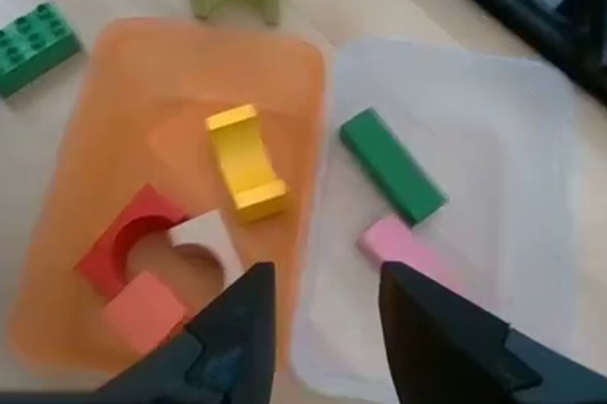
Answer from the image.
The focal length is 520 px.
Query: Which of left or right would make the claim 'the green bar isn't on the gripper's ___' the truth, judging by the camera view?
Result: left
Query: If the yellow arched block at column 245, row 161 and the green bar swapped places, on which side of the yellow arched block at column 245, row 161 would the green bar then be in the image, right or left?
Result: left
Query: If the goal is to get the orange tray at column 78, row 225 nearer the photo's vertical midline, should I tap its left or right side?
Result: left
